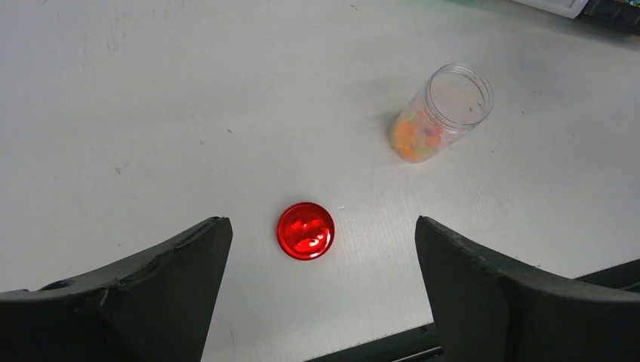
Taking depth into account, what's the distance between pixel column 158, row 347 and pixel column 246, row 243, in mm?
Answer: Around 286 mm, point to point.
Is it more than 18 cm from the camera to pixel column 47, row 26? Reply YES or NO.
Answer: YES.
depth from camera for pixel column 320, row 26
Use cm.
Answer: The depth is 43.4 cm.
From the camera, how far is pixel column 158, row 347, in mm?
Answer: That's 87 mm.
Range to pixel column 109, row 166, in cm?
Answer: Pixel column 109, row 166 sits about 37.4 cm away.
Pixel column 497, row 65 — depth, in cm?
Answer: Somewhere near 44.2 cm.
